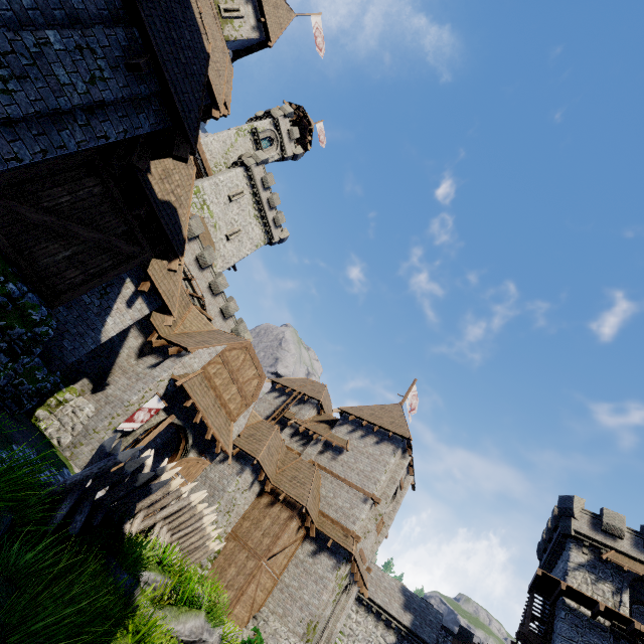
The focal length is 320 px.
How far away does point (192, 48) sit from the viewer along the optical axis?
7664 millimetres

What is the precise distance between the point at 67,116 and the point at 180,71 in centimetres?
264

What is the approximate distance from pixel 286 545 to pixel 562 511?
77.5 ft

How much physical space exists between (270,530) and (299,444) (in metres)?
8.50

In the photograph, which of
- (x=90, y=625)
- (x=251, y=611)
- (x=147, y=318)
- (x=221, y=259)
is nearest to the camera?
(x=90, y=625)

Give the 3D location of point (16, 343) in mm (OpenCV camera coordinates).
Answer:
(-6943, 492, 7320)

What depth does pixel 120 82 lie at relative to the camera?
5926 millimetres

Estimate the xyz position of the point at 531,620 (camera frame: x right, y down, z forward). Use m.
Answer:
(16.51, 23.48, 25.34)

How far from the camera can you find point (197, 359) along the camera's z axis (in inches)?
618

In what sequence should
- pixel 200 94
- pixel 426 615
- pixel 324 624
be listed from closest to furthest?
pixel 200 94, pixel 324 624, pixel 426 615

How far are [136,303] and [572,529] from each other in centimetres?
3498

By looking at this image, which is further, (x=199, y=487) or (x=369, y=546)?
(x=369, y=546)

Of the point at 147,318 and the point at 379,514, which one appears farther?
the point at 379,514

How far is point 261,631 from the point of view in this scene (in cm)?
1806

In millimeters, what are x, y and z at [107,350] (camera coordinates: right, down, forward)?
(-10133, 1353, 15188)

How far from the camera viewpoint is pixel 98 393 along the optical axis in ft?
48.4

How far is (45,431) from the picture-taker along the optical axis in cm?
1284

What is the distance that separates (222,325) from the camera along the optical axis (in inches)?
1358

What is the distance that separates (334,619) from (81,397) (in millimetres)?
20966

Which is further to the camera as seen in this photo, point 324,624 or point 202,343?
point 324,624

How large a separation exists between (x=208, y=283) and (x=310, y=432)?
17299mm

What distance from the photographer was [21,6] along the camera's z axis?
492cm

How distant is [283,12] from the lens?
76.6ft
